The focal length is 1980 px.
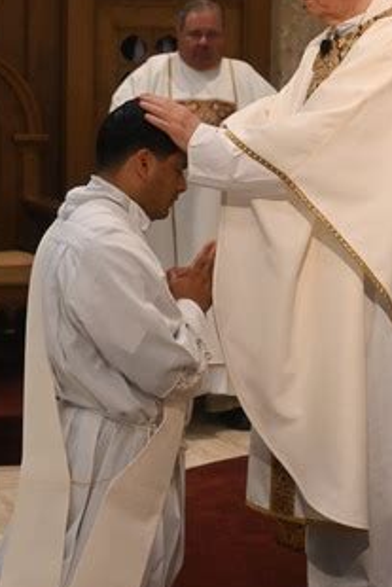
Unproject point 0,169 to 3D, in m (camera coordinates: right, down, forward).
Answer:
(-0.80, -0.51, 8.08)

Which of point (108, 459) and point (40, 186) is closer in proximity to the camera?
point (108, 459)

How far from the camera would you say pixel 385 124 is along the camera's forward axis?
164 inches

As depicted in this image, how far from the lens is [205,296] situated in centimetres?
420

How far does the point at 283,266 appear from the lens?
4.25 meters

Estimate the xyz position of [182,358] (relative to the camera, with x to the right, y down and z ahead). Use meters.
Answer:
(-0.03, 0.13, 3.94)

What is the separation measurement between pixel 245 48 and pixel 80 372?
4.42m

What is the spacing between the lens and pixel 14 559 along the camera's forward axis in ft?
13.1

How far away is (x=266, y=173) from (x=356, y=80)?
27cm

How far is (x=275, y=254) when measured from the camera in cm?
427

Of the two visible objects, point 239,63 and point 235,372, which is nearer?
point 235,372

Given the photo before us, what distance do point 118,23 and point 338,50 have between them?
3953mm

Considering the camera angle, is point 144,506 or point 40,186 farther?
point 40,186

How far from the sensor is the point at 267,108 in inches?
179

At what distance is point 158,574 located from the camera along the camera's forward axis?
4102 mm

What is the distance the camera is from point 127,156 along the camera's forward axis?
4019 millimetres

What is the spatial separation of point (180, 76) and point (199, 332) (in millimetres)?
3732

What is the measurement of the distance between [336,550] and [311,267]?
0.62 metres

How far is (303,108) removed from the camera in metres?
4.30

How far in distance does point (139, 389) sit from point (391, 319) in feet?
1.91

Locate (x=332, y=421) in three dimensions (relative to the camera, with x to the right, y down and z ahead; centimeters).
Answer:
(29, 27, 417)
